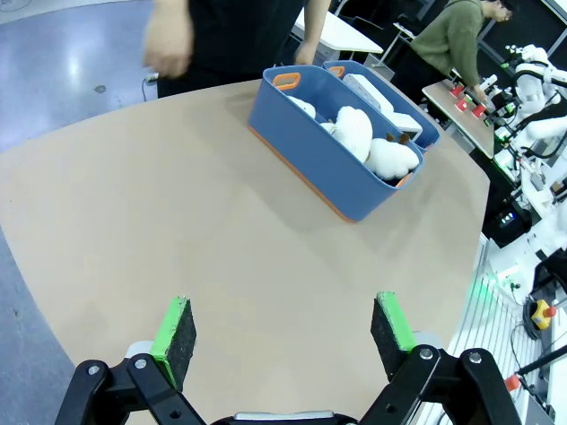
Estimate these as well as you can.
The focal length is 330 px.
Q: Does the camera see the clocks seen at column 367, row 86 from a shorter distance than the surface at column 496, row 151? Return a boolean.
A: true
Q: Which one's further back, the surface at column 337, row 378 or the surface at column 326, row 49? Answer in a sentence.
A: The surface at column 326, row 49 is the more distant one.
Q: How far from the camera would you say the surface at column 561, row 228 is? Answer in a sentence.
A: The depth is 697 mm.
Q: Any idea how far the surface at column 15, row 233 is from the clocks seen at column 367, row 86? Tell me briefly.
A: Roughly 694 mm.
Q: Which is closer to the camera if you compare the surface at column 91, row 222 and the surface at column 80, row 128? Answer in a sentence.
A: The surface at column 91, row 222 is in front.
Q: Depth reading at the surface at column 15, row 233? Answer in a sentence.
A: The surface at column 15, row 233 sits about 258 mm away.
